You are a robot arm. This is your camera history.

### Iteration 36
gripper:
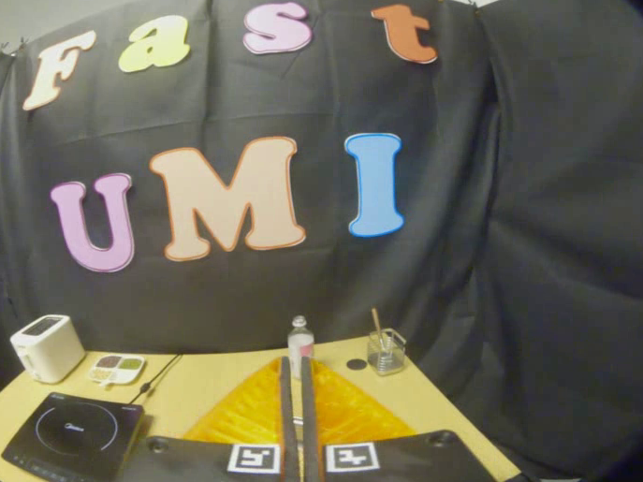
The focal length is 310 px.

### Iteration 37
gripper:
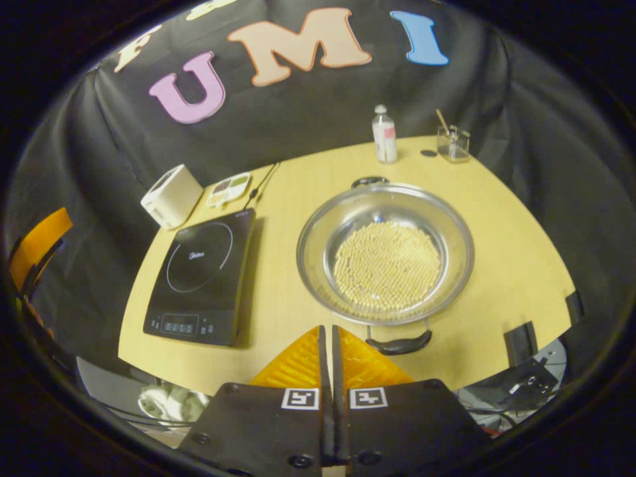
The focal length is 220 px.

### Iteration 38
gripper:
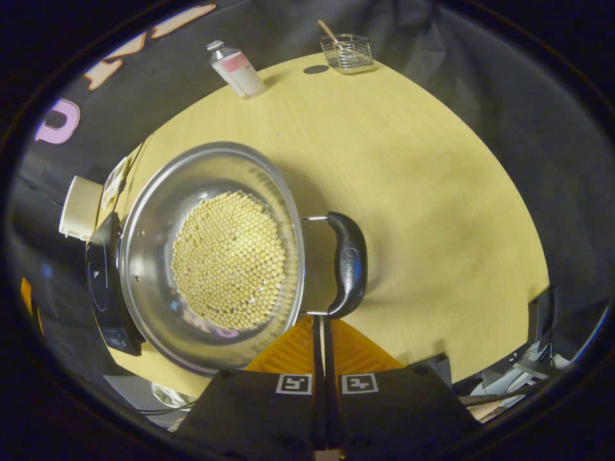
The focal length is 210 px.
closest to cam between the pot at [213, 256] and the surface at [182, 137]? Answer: The pot at [213, 256]
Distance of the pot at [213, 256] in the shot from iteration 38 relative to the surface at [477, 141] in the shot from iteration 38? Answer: ~41.1 centimetres
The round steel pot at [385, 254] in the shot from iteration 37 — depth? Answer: ~36.2 centimetres
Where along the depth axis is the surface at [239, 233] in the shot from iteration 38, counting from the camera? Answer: ~23.9 centimetres
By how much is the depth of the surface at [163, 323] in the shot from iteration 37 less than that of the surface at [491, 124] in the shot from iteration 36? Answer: 49.3 centimetres
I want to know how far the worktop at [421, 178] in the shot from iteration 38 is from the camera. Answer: ~20.5 centimetres
